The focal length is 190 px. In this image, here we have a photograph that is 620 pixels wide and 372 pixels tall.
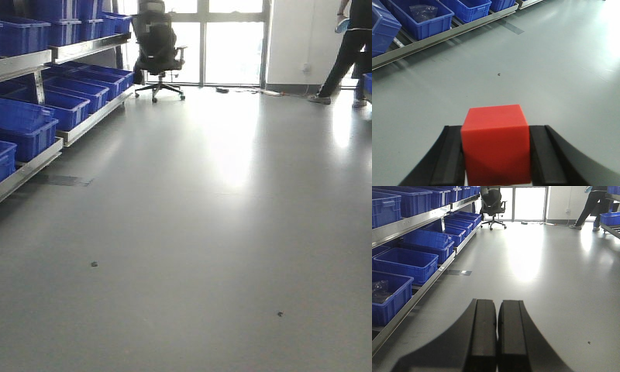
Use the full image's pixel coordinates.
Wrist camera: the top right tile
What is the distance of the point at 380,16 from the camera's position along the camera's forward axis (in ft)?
3.536

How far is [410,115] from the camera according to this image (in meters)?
1.235

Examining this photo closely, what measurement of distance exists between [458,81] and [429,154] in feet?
4.769

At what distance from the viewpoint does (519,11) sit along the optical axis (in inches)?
102.34

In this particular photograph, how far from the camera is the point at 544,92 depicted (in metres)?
1.570

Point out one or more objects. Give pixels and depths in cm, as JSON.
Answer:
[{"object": "red cube", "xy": [497, 145], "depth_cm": 9.7}]

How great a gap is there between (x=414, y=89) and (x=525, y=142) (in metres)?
1.430

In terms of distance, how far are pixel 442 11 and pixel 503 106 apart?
167.1 centimetres

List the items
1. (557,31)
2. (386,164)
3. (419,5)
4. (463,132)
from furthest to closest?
(557,31) > (419,5) > (386,164) > (463,132)

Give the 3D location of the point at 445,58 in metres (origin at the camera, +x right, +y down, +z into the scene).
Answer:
(-0.450, -0.243, 1.689)

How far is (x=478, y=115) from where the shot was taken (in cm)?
11.2

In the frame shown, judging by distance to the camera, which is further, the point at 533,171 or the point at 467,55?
the point at 467,55

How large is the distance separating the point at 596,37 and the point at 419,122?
7.447 feet

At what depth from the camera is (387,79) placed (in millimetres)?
1422

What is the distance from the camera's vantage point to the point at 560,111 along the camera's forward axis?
4.736 ft

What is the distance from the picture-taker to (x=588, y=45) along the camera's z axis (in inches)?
87.66

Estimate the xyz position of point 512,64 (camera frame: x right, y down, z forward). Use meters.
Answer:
(0.151, -0.197, 1.769)

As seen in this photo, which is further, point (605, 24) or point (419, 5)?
point (605, 24)
